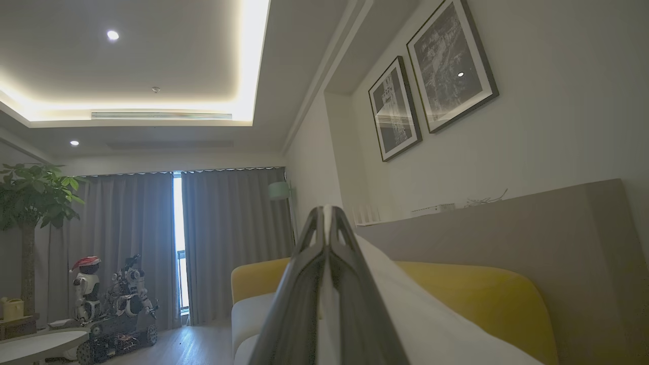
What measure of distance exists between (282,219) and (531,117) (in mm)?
3294

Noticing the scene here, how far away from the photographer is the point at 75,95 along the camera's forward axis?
2298mm

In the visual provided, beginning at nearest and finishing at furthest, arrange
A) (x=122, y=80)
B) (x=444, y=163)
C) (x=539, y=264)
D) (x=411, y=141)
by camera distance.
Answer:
(x=539, y=264)
(x=444, y=163)
(x=411, y=141)
(x=122, y=80)

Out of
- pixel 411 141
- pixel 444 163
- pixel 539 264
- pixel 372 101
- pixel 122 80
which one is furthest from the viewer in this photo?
pixel 122 80

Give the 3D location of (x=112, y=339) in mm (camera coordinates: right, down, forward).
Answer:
(-2084, 1441, 2330)

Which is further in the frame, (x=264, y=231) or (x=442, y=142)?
(x=264, y=231)

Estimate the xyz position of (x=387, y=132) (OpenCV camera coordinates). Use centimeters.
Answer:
(46.6, -45.4, 182.5)

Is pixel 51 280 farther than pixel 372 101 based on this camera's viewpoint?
Yes

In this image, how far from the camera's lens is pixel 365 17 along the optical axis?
157.0cm

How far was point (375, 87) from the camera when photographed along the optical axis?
193.5cm

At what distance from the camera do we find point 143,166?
3.326m

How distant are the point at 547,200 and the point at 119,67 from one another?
9.924 feet

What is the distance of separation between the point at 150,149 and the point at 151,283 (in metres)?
1.772

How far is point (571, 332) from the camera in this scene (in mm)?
674

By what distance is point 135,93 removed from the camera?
244.6 centimetres

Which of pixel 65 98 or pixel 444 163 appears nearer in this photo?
pixel 444 163

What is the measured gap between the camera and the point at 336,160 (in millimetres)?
2150

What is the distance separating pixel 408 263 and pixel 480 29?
1162 millimetres

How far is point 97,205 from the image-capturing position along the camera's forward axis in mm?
3040

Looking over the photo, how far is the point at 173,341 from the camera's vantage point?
255.0 centimetres

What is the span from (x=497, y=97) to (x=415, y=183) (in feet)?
2.221

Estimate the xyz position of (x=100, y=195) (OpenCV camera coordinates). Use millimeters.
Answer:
(-2869, 31, 3076)

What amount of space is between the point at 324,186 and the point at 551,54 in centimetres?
184.1
